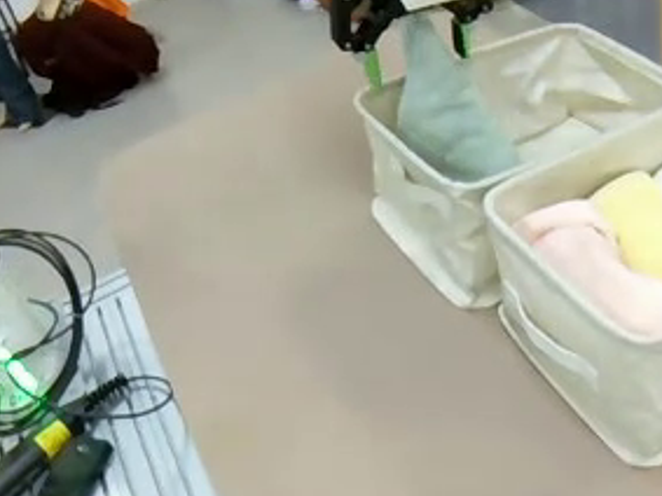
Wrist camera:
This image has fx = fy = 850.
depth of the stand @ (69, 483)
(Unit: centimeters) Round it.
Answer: Roughly 91 centimeters.
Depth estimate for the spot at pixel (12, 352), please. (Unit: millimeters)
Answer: I'd estimate 1004 millimeters.
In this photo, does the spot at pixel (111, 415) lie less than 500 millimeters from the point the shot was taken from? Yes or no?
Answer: no
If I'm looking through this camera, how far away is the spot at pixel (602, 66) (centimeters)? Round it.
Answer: The depth is 89 centimeters.
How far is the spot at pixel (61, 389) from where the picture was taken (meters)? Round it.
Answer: Looks like 1.02 meters.
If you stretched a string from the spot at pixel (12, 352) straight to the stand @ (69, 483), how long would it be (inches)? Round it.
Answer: About 8 inches apart.
